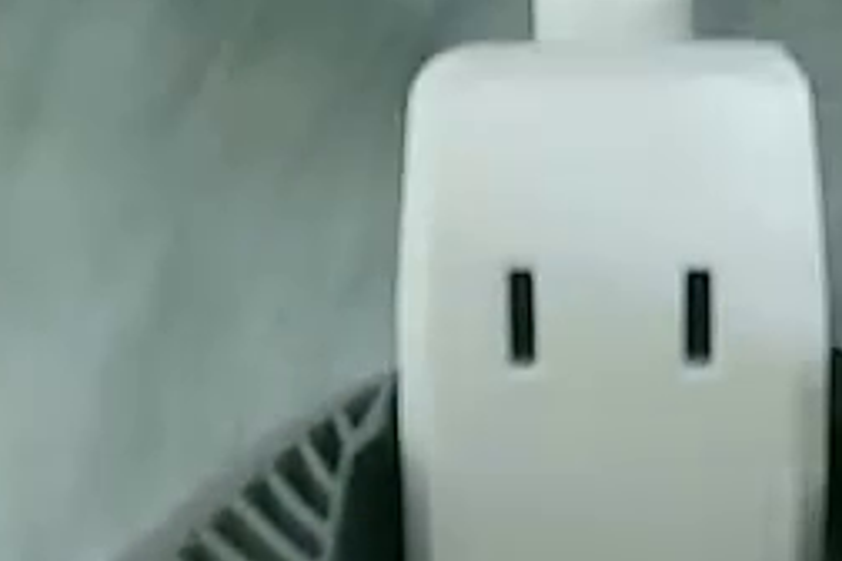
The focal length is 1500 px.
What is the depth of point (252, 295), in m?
0.175
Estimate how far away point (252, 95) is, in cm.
16.8
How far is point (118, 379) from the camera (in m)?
0.179
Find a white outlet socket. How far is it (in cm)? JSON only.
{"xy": [613, 352], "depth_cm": 10.7}
